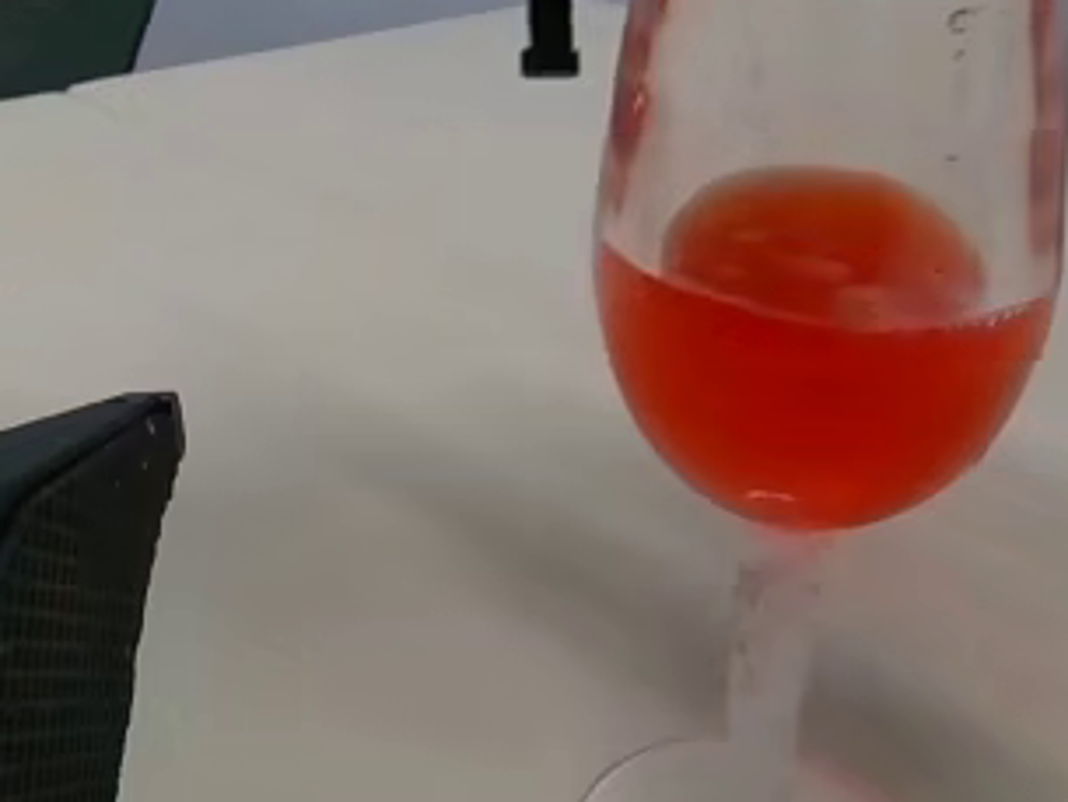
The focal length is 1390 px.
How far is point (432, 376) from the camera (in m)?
0.442
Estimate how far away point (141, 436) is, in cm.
9.4
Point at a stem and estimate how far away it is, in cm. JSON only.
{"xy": [779, 586], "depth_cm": 22.6}
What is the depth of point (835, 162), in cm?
17.9
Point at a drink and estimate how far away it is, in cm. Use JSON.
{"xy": [817, 365], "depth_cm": 18.5}
